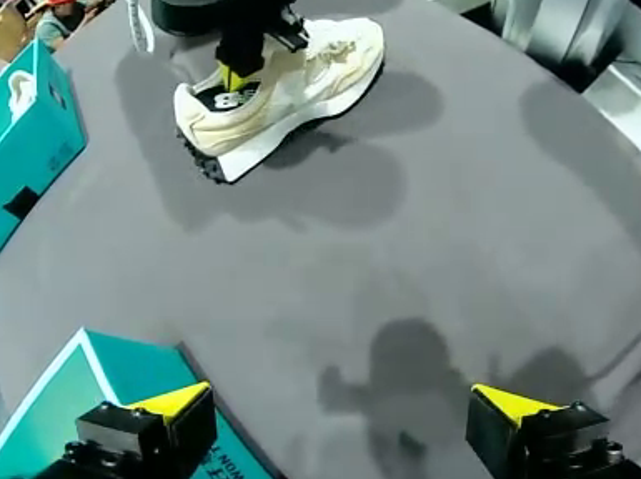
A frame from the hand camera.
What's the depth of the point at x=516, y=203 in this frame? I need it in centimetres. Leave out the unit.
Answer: 33.7
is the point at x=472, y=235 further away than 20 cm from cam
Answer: yes
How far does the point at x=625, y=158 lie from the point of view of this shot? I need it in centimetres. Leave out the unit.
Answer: 33.3
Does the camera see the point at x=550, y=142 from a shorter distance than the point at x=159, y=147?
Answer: yes
